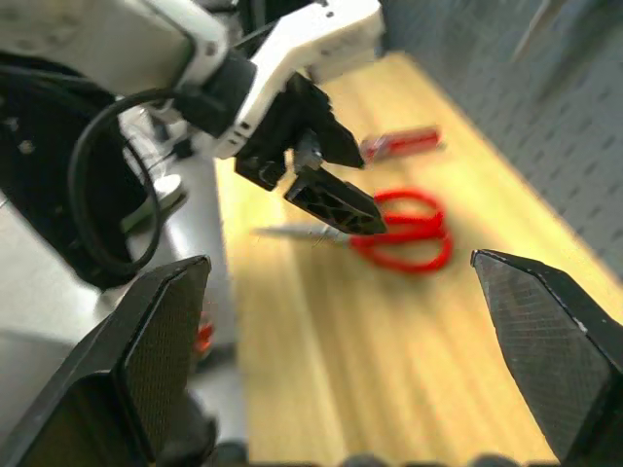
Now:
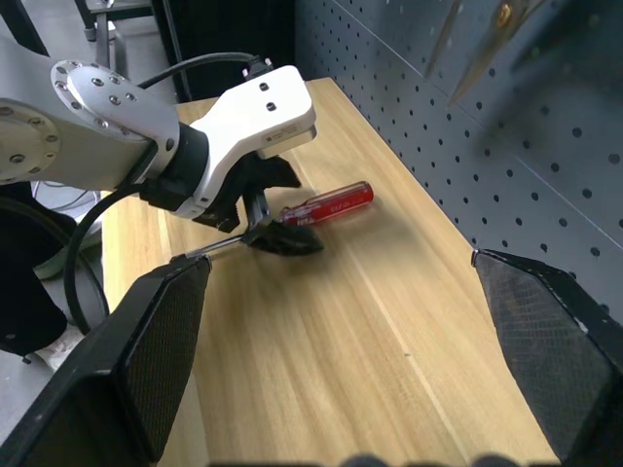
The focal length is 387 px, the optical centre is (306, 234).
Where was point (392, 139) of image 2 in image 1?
[459, 99]
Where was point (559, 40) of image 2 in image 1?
out of view
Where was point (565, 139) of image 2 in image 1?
[619, 71]
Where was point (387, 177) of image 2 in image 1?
[451, 131]
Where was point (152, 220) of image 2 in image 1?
hidden
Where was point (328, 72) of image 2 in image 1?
[403, 46]
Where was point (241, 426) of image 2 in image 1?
[318, 288]
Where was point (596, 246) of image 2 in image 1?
out of view
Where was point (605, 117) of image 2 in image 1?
out of view
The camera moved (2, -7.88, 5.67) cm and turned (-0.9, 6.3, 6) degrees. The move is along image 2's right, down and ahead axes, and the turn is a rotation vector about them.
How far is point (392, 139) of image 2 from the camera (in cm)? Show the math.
Same point in image 1: (459, 99)
Lens distortion: small
Without the rotation = (459, 99) rotated by (0.9, -6.3, -6) degrees = (398, 84)
Parallax in y = 84 − 139 = -55 px
Pixels from centre = 84 − 234 = -150 px
Depth = (focal length × move down − pixels from centre × move ahead) ÷ parallax = (387 × (-7.88) − (-150) × 5.67) ÷ (-55) = (-3049.56 − (-850.5)) ÷ (-55) = -2199.06 ÷ (-55) = 40.0 cm
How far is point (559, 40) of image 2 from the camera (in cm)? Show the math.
Same point in image 1: out of view, so can't triangulate
Depth by eye ≈ 20.1 cm
